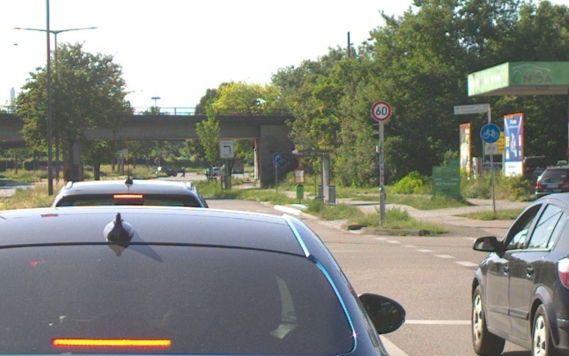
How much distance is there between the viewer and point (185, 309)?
4909 millimetres

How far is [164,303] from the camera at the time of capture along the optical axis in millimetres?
4688

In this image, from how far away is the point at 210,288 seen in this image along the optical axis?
5.21 metres

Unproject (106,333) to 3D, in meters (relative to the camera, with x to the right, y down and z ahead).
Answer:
(-0.42, 0.37, 4.73)

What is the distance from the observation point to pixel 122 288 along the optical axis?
16.7 feet

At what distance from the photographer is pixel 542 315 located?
15.2 metres

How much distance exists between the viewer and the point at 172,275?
192 inches

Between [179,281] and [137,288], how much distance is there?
191 mm

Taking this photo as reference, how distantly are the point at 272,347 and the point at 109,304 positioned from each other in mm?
487

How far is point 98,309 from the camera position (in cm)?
456

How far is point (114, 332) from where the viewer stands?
15.0ft

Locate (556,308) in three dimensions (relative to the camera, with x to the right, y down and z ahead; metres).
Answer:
(2.02, 0.97, 15.04)

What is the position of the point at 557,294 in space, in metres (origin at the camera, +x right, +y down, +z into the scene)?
(1.94, 0.82, 14.37)

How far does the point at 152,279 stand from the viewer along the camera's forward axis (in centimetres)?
503
